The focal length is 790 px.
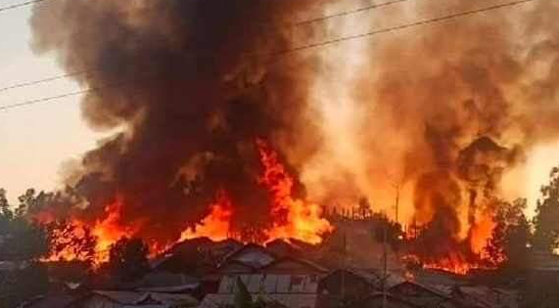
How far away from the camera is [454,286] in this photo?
4941 centimetres

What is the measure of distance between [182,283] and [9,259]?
922 inches

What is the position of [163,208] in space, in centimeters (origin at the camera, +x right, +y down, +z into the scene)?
(-814, 384, 5491)

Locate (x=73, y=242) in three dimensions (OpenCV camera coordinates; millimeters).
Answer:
(-13932, 5977, 53072)

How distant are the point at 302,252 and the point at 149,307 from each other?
603 inches

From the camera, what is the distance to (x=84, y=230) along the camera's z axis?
175ft

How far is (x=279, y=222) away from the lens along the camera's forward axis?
186 ft

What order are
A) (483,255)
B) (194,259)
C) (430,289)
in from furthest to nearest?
(483,255)
(194,259)
(430,289)

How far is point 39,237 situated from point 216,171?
13.5 meters

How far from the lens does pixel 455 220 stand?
64.2 meters

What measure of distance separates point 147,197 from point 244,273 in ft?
31.6

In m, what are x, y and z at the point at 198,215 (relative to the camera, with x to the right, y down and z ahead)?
(-5.79, 4.40, 56.08)

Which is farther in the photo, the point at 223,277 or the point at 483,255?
the point at 483,255

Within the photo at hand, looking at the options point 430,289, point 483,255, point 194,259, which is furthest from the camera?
point 483,255

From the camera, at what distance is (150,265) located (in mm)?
50819

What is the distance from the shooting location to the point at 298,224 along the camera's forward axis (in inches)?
2276

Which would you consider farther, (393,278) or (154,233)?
(154,233)

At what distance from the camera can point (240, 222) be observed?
56835 mm

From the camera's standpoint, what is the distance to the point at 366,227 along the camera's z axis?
222 ft

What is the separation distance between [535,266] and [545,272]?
5140mm

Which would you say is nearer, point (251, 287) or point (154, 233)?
point (251, 287)

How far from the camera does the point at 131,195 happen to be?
172ft

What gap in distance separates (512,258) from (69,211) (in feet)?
107
